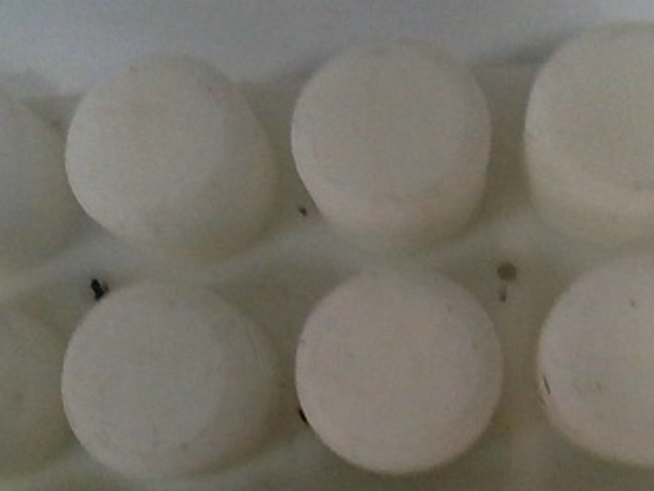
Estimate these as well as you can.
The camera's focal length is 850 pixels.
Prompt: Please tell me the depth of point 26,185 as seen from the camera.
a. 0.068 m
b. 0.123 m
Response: b

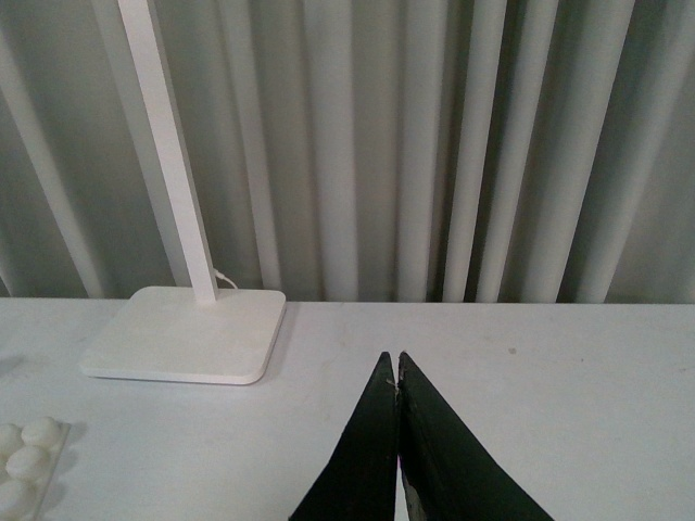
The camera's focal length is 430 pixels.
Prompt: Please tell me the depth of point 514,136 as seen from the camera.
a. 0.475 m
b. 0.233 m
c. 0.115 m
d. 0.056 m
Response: a

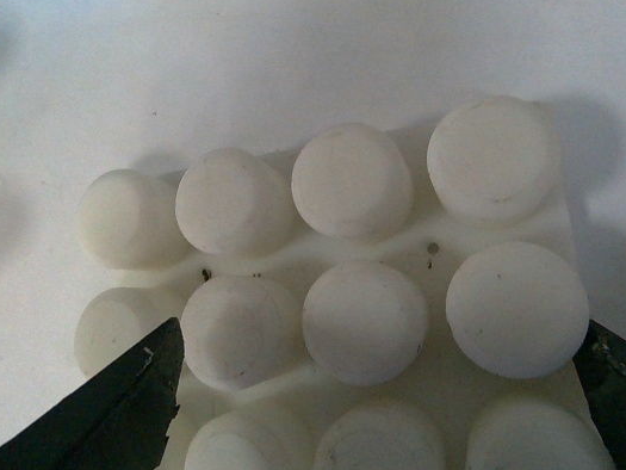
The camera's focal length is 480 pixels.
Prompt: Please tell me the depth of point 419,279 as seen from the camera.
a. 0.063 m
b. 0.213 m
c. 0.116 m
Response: c

